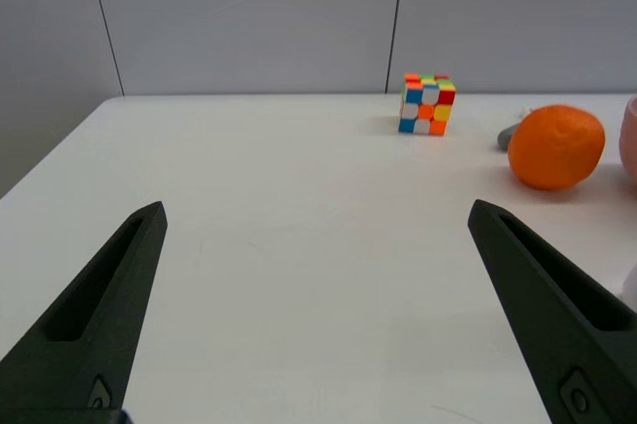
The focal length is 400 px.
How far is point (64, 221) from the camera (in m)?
0.36
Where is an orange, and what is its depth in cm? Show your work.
Location: (557, 146)
Endpoints: (537, 108), (575, 185)
Apparent span = sqrt((575 - 537)^2 + (185 - 108)^2) = 86 px
Actual span: about 7.8 cm
Distance from the camera = focal length * actual span / apparent span = 400 * 7.8 / 86 = 36.3 cm
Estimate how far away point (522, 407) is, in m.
0.21
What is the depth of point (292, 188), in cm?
39.6
